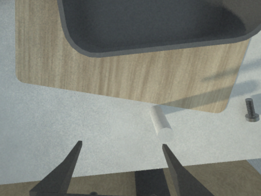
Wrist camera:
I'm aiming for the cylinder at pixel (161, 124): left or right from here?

Right.

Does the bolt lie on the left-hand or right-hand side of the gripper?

Right, as far as I can tell.

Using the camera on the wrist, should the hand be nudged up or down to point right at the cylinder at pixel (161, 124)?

It's up.

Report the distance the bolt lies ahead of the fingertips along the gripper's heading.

The bolt: 6.4 cm.

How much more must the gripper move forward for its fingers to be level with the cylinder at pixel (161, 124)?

It's 2.2 cm.

